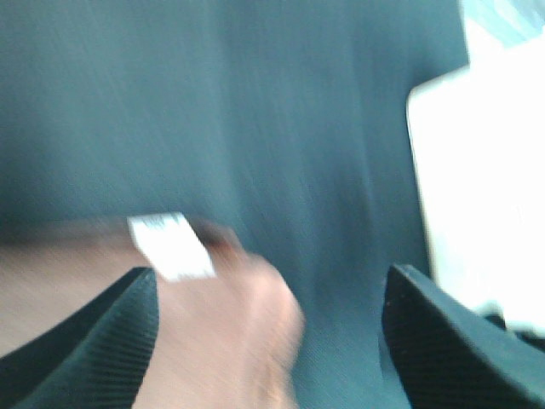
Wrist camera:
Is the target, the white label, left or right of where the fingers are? Left
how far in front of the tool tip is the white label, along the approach 12 cm
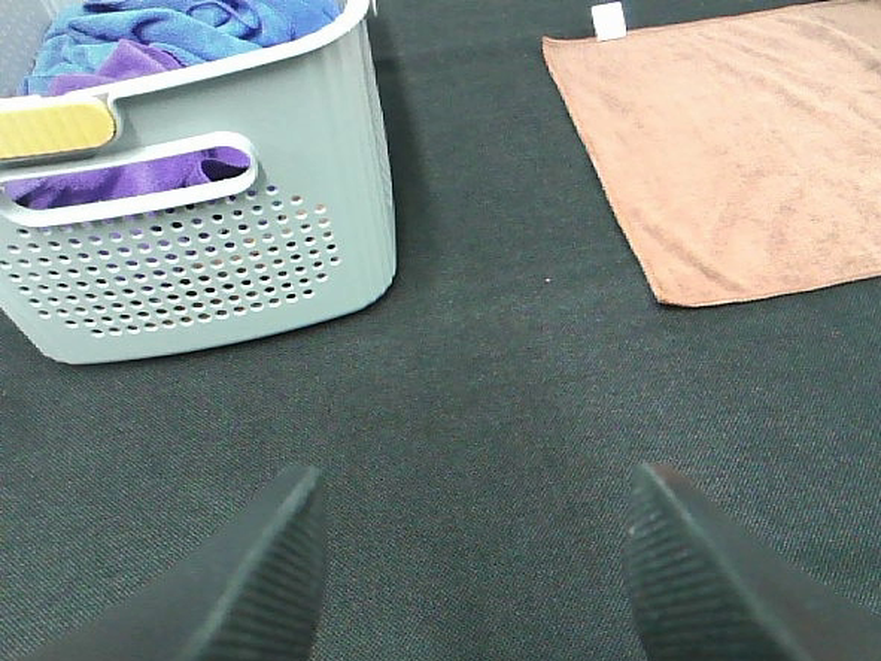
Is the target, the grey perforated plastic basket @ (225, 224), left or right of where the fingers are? Left
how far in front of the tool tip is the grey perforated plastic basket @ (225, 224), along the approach 28 cm
